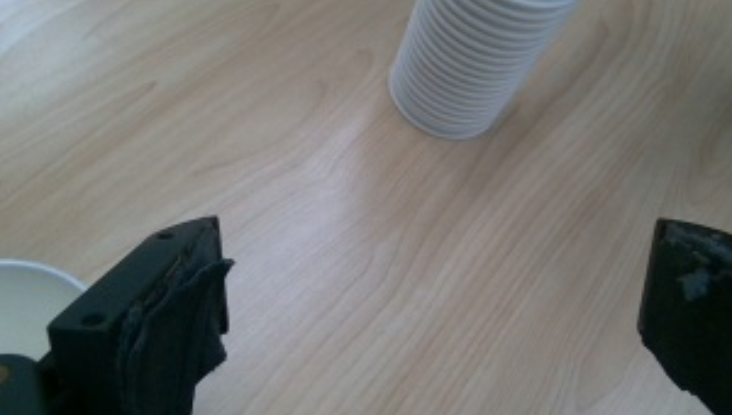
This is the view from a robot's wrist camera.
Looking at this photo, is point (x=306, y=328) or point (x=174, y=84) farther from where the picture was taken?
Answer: point (x=174, y=84)
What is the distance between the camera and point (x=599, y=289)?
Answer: 29.4 centimeters
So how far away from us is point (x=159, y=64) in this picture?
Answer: 30.4 centimeters
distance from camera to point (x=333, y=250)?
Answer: 27.1 centimeters
